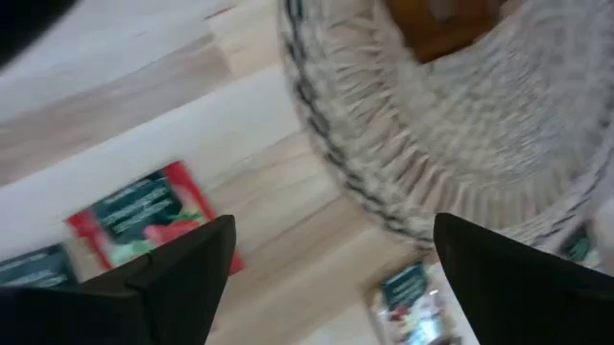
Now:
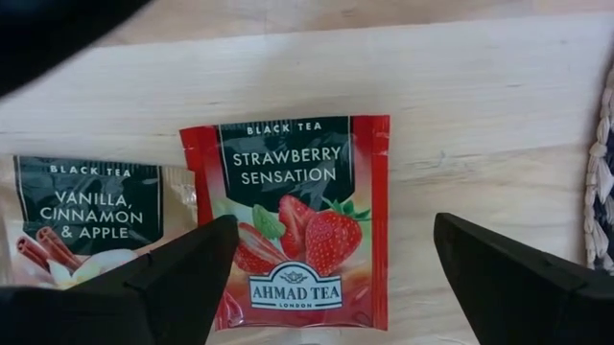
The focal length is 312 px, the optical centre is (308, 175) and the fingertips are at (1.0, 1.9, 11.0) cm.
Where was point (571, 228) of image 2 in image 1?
[323, 174]
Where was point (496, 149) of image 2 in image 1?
[256, 151]
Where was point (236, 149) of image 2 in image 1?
[106, 215]
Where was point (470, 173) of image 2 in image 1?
[249, 169]
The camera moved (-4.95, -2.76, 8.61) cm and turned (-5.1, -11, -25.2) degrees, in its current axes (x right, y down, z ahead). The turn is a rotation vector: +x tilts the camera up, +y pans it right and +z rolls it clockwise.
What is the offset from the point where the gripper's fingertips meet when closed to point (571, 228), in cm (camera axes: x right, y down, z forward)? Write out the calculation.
Match in image 1: (323, 174)
Lens distortion: small
Corrected for the turn = (323, 174) rotated by (5.1, 11, 25.2) degrees = (388, 167)
Disparity in x = 388 - 571 = -183 px
Pixels from centre = 388 - 308 = 80 px
Depth = (focal length * move right - pixels from centre * move ahead) / disparity = (312 * (-4.95) - 80 * 8.61) / (-183) = (-1544.4 - 688.8) / (-183) = -2233.2 / (-183) = 12.2 cm
Right of the camera = (x - centre x) * depth / focal length = (571 - 308) * 12.2 / 312 = 10.3 cm
Down from the camera = (y - centre y) * depth / focal length = (228 - 175) * 12.2 / 312 = 2.1 cm
Offset = (right, down, depth) - fingertips = (10.3, 2.1, 12.2) - (1.0, 1.9, 11.0) = (9.3, 0.2, 1.2) cm
Between the fingers? no
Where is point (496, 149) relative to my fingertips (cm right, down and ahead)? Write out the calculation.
Match in image 1: (256, 151)
Lens distortion: small
Corrected for the turn = (256, 151) rotated by (5.1, 11, 25.2) degrees = (335, 117)
Disparity in x = 335 - 496 = -161 px
Pixels from centre = 335 - 308 = 27 px
Depth = (focal length * move right - pixels from centre * move ahead) / disparity = (312 * (-4.95) - 27 * 8.61) / (-161) = (-1544.4 - 232.47) / (-161) = -1776.87 / (-161) = 11.0 cm
Right of the camera = (x - centre x) * depth / focal length = (496 - 308) * 11.0 / 312 = 6.6 cm
Down from the camera = (y - centre y) * depth / focal length = (149 - 175) * 11.0 / 312 = -0.9 cm
Offset = (right, down, depth) - fingertips = (6.6, -0.9, 11.0) - (1.0, 1.9, 11.0) = (5.6, -2.8, 0.0) cm
Between the fingers? no
